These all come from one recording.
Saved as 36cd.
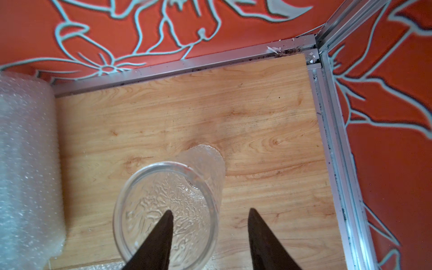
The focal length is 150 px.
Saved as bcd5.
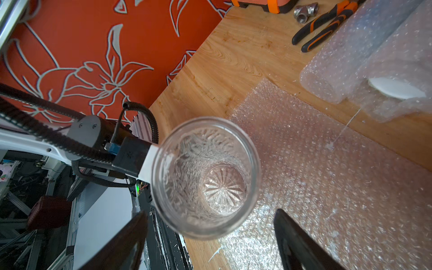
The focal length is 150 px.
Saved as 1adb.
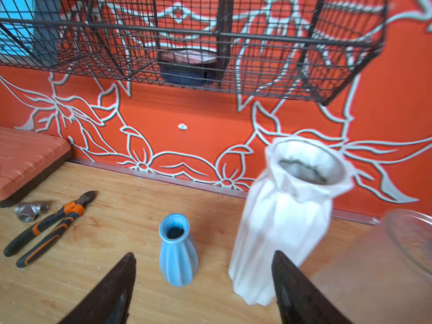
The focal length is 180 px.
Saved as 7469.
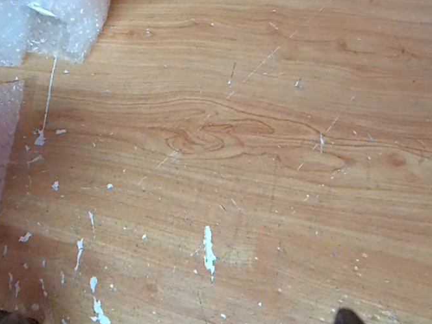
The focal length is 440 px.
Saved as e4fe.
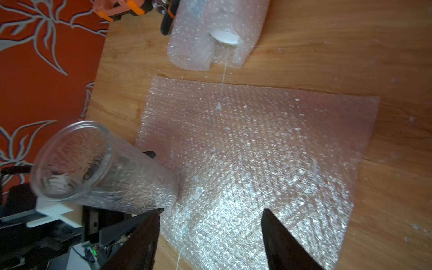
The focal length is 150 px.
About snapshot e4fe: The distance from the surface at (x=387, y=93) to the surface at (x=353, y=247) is 16.7 cm.
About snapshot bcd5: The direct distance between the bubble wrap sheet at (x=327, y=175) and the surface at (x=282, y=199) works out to 8.3 cm.
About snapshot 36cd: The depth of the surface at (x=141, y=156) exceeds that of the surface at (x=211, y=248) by 20.8 cm.
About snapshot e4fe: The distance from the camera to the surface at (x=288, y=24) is 23.7 cm.
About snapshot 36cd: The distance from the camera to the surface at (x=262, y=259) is 7.2 cm.
